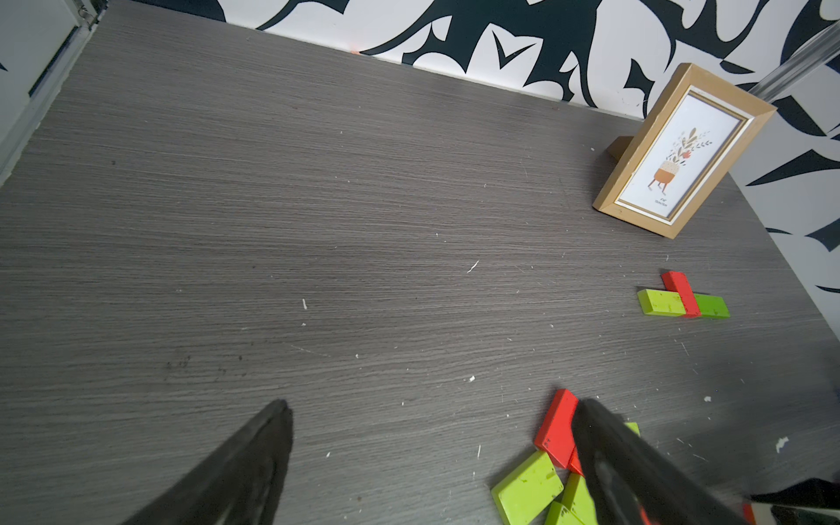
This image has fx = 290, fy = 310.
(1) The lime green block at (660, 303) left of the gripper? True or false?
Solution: False
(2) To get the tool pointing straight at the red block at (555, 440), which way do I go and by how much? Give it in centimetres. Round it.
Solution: 12 to the right / 18 down
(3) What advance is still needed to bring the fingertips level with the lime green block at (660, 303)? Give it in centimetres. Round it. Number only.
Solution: 26
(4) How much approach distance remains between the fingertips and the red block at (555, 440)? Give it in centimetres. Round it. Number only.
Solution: 11
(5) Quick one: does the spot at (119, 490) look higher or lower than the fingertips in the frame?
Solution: Lower
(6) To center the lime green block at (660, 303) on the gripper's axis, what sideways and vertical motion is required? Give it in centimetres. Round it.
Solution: 31 to the right / 15 down
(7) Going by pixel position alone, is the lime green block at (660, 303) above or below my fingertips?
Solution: Above
